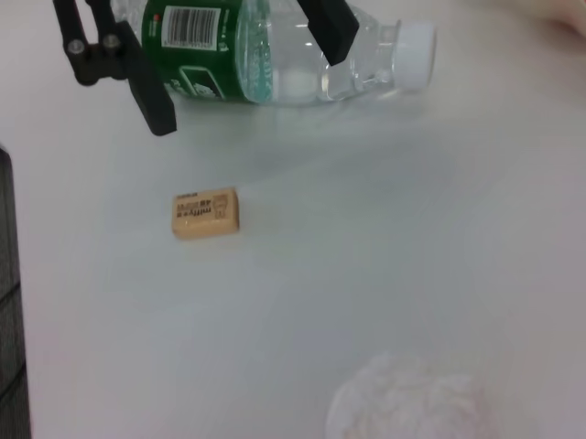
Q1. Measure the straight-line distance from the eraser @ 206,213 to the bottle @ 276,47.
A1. Best guess: 9.3cm.

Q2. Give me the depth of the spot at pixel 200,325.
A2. Close to 25.8cm.

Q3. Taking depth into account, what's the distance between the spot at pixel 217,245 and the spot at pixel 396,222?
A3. Straight line: 9.0cm.

